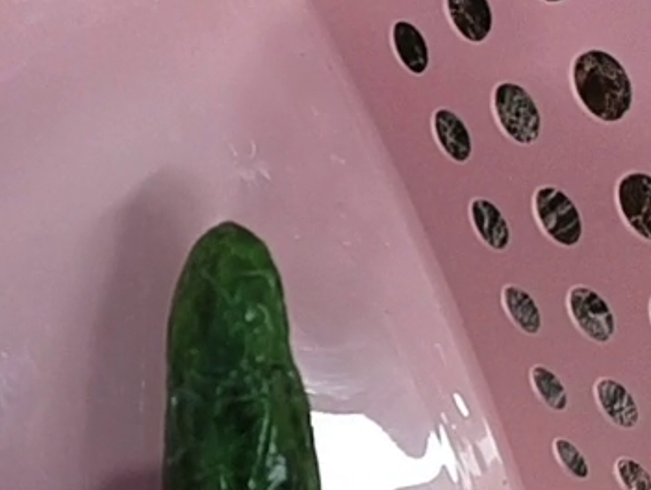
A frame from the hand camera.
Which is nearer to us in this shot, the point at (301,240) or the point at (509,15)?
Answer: point at (509,15)
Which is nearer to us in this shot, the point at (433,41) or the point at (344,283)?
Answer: point at (433,41)
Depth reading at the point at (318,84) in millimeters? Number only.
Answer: 110
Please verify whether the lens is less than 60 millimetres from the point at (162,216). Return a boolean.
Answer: False
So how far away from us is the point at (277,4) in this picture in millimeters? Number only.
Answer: 108
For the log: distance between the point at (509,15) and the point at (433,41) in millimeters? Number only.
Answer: 17
